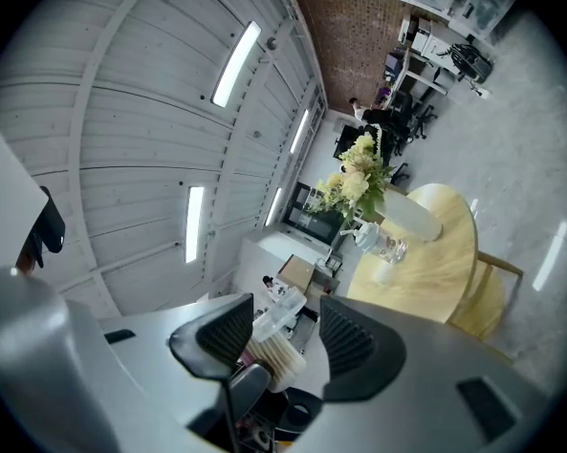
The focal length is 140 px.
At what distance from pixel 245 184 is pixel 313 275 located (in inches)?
98.89

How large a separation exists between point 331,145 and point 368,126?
1.525 metres

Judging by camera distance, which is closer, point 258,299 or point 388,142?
point 388,142

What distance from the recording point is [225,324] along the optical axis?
0.065 metres

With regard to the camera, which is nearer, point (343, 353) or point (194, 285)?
point (343, 353)

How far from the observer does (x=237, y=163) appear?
2.545 meters

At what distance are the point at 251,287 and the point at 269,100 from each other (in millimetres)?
4757

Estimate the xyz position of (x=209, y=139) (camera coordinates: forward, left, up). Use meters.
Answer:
(1.751, 1.059, 1.256)

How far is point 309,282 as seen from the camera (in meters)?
2.648

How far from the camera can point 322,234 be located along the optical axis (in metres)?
4.575

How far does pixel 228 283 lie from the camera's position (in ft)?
14.341

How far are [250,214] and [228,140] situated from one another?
2193 millimetres

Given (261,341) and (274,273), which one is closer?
(261,341)

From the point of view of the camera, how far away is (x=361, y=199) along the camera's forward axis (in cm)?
27.8

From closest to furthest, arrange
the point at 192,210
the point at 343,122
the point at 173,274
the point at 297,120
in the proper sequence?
1. the point at 192,210
2. the point at 173,274
3. the point at 297,120
4. the point at 343,122

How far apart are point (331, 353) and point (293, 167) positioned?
183.58 inches

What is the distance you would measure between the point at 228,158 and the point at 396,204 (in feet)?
8.225

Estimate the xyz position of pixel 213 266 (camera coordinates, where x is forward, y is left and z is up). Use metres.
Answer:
(3.026, 1.583, -0.903)

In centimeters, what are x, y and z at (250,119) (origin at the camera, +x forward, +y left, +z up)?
(218.8, 59.8, 190.0)

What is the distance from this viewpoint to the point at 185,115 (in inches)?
49.04

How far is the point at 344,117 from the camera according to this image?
383.5 cm

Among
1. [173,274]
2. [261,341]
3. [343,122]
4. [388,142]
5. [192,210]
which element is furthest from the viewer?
[343,122]

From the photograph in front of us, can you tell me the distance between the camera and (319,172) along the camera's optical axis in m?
4.492
